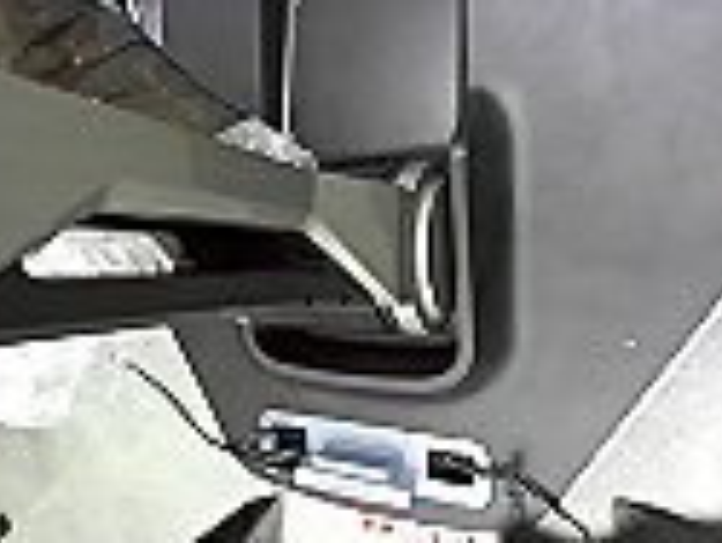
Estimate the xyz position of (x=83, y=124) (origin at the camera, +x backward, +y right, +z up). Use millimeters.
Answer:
(-152, -80, 43)

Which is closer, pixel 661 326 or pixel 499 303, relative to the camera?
pixel 661 326

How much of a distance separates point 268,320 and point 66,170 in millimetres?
324

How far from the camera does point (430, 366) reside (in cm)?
40.8

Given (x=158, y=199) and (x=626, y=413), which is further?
(x=626, y=413)

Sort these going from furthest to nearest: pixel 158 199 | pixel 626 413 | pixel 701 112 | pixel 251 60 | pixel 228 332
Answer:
pixel 228 332 > pixel 251 60 > pixel 626 413 > pixel 701 112 > pixel 158 199

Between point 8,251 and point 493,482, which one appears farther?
point 493,482

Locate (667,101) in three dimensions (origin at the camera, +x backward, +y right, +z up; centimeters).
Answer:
(-32.7, 19.5, 10.9)

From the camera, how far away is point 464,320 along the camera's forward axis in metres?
0.367

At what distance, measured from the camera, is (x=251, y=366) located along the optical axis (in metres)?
0.517

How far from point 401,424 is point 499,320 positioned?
12.8 centimetres

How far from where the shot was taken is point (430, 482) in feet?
1.386

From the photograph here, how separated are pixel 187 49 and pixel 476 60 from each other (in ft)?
0.980

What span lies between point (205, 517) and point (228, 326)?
2.608ft

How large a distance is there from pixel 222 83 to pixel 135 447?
0.995 m

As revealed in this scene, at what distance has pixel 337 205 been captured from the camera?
28.3 cm

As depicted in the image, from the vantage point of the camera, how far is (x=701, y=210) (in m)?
0.322

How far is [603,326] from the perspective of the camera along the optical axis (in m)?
0.352

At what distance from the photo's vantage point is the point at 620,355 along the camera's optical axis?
0.349m

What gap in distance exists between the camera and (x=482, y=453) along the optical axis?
402 mm

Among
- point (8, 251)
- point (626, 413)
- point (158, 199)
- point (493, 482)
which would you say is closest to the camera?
point (8, 251)

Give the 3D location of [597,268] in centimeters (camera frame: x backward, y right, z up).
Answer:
(-35.0, 16.0, 0.2)

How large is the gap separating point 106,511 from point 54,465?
0.671ft
